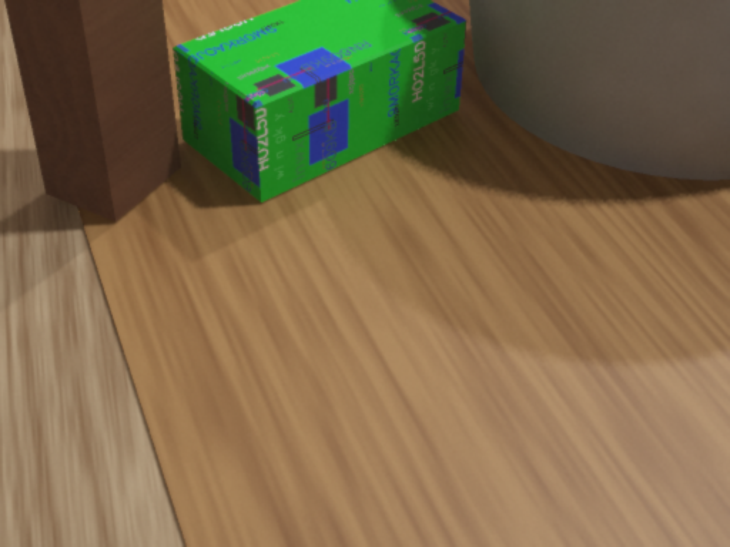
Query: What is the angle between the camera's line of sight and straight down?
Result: 49 degrees
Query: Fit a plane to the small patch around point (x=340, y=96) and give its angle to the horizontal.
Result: 90 degrees
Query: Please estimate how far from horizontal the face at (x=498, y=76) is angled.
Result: 81 degrees
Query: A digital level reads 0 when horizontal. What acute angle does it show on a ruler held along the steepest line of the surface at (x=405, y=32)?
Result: 1 degree
